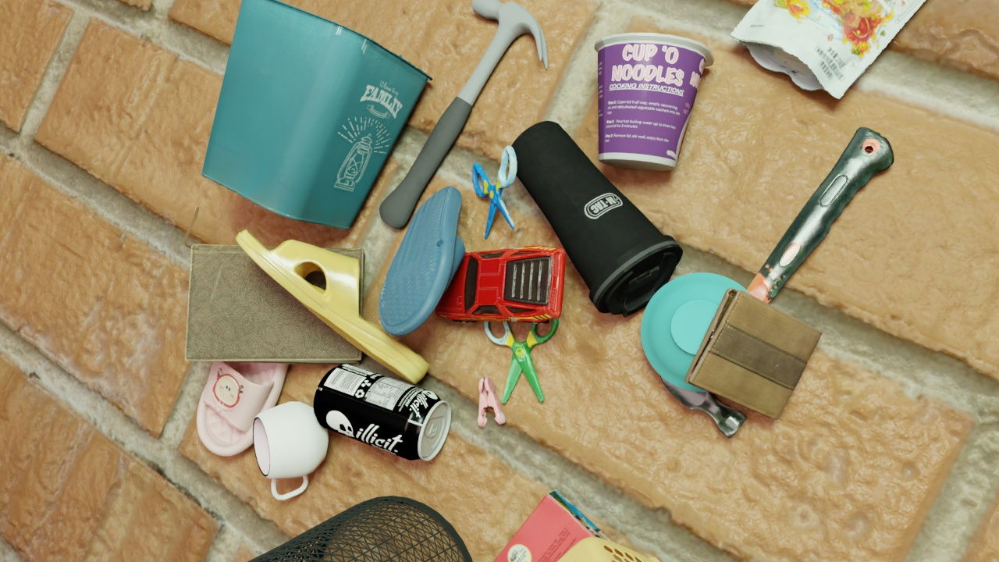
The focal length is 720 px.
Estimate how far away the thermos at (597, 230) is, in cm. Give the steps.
Opposite edges: (512, 144), (658, 290)
Physical size across the line of sight ≈ 22.2 cm
Size in pixels = √((658 − 512)² + (290 − 144)²) = 206 px
Distance from the camera = focal length × physical size ÷ size in pixels = 720 × 22.2 ÷ 206 = 77.6 cm
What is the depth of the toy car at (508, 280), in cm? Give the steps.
Opposite edges: (436, 304), (562, 307)
Physical size across the line of sight ≈ 13.9 cm
Size in pixels = √((562 − 436)² + (307 − 304)²) = 126 px
Distance from the camera = focal length × physical size ÷ size in pixels = 720 × 13.9 ÷ 126 = 79.4 cm
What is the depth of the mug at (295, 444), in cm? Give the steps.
Opposite edges: (290, 401), (290, 498)
Physical size across the line of sight ≈ 11.8 cm
Size in pixels = 498 − 401 = 97 px
Distance from the camera = focal length × physical size ÷ size in pixels = 720 × 11.8 ÷ 97 = 87.6 cm
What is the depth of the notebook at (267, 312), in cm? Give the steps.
Opposite edges: (185, 353), (361, 353)
Physical size across the line of sight ≈ 21.8 cm
Size in pixels = 361 − 185 = 176 px
Distance from the camera = focal length × physical size ÷ size in pixels = 720 × 21.8 ÷ 176 = 89.2 cm
